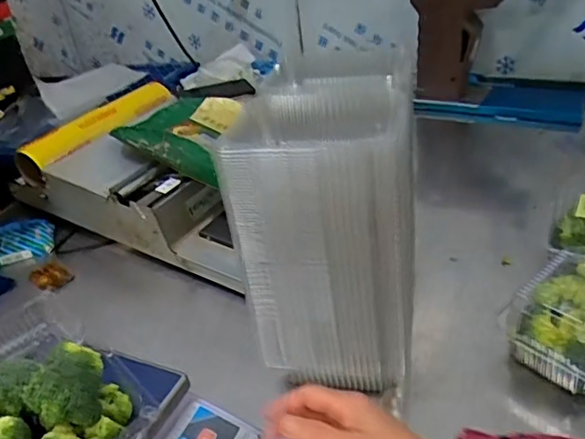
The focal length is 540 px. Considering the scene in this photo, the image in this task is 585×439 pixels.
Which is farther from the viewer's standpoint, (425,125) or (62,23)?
(62,23)

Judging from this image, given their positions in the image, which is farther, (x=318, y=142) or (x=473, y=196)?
(x=473, y=196)

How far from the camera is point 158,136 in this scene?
92.5 cm

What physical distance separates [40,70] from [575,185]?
2.083 meters

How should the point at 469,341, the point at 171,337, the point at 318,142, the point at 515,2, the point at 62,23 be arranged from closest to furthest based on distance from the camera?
the point at 318,142 < the point at 469,341 < the point at 171,337 < the point at 515,2 < the point at 62,23

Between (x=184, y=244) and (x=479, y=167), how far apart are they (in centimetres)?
83.6

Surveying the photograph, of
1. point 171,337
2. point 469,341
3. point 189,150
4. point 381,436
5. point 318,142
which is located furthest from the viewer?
point 189,150

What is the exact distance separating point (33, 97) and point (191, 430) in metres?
1.327

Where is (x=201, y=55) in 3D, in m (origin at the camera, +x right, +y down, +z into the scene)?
(-0.305, -0.547, 1.798)

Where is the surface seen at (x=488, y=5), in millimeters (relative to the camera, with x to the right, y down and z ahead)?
(440, -480, 1206)

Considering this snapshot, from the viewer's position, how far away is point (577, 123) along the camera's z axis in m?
1.213

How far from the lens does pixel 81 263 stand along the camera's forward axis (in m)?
0.973

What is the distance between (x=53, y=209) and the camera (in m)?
1.027

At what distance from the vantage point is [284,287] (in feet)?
1.872

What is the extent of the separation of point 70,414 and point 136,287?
1.487 ft

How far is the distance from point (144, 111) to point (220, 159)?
74.6 cm

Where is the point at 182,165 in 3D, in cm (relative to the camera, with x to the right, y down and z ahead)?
(-18.4, -9.1, 90.0)

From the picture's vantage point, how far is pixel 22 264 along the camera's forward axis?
3.265 ft

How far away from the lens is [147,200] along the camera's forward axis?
2.858ft

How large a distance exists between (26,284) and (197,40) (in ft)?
3.599

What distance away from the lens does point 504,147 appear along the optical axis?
4.339 ft

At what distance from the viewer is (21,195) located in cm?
108.1

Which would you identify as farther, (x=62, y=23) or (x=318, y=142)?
(x=62, y=23)
